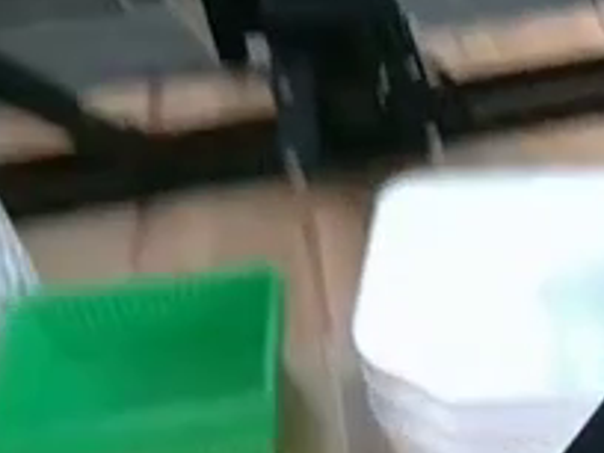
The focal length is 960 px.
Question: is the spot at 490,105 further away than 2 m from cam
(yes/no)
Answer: No.

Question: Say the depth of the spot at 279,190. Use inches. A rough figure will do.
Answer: 30 in.

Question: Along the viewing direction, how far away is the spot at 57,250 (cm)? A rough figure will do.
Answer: 75 cm.

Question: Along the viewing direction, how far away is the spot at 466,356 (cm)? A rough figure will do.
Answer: 54 cm.

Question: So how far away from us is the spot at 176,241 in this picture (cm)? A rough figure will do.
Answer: 74 cm.

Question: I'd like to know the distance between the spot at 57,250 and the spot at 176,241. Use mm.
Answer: 83 mm.

